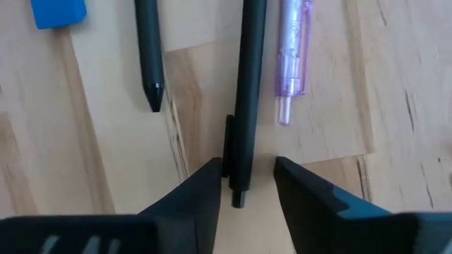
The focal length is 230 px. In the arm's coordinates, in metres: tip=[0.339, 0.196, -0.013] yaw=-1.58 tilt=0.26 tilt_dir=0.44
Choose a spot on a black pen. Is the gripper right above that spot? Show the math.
Black pen: at (246, 84)
Spot straight below the gripper: (252, 166)
Gap right in the picture ≈ -0.002 m
Gap up in the picture ≈ 0.038 m
Picture right, in the arm's axes = (cos(yaw), sin(yaw)) = (cos(-1.58), sin(-1.58)) = (-0.009, -1.000)
Picture up, in the arm's axes = (-sin(yaw), cos(yaw)) = (1.000, -0.009)
Move = gap right × picture right + gap up × picture up = -0.002 × (-0.009, -1.000) + 0.038 × (1.000, -0.009) = (0.038, 0.002) m
Target = tip + move = (0.339, 0.196) + (0.038, 0.002) = (0.377, 0.198) m
Length of the move = √(0.038² + 0.002²) = 0.038 m
Lined up (within 0.02 m)? 0.038 ≥ 0.02, so no
